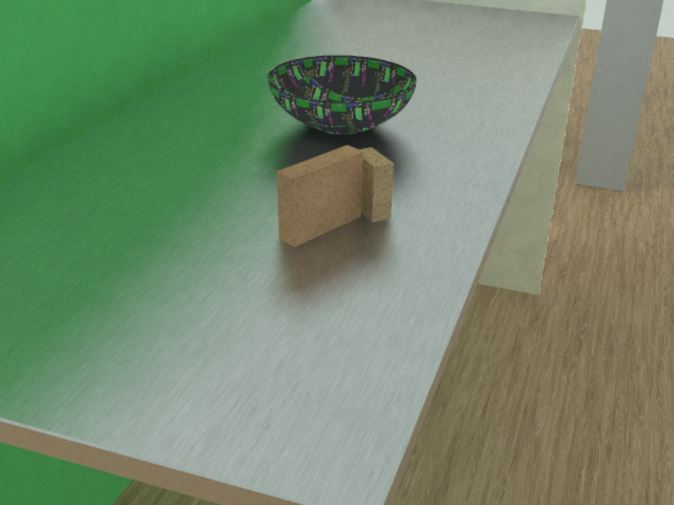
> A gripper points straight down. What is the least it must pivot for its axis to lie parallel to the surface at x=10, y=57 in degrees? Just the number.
0
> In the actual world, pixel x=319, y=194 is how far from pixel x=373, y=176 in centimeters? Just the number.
7.6
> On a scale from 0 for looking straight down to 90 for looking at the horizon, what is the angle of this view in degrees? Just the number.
60
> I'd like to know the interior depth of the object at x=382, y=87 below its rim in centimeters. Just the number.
7.4
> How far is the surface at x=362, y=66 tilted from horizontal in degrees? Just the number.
73
